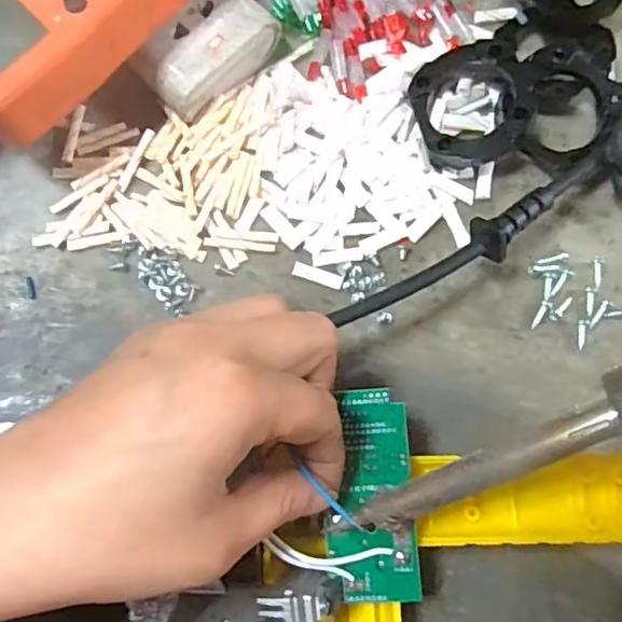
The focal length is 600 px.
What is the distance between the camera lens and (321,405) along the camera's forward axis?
0.186m

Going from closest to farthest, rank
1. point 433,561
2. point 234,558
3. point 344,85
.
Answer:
point 234,558 < point 433,561 < point 344,85

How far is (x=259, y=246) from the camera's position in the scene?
11.00 inches

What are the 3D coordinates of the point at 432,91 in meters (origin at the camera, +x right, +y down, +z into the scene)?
(0.057, -0.104, 0.299)

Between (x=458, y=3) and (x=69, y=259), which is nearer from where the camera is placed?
(x=69, y=259)

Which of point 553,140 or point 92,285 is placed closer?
point 92,285

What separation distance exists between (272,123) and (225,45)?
0.129ft

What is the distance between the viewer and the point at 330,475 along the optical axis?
0.672 ft

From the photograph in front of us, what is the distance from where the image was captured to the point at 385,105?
297 millimetres

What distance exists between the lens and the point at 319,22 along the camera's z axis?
0.302 metres

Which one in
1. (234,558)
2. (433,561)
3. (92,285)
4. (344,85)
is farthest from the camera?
(344,85)

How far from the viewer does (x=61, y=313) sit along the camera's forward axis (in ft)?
0.874

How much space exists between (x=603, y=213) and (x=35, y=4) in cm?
26.4

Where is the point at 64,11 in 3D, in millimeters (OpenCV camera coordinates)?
(-98, -117, 239)

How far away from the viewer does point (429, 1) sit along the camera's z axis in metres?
0.311

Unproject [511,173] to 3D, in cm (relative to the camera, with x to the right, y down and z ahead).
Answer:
(9.4, -6.5, 29.9)

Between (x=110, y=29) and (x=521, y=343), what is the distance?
0.718ft

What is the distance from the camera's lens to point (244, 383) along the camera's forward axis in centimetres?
16.3

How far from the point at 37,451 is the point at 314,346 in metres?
0.088

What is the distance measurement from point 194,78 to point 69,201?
0.264 ft

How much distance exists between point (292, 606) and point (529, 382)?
0.462ft

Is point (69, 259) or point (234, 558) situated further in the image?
point (69, 259)

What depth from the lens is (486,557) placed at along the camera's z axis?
0.250m
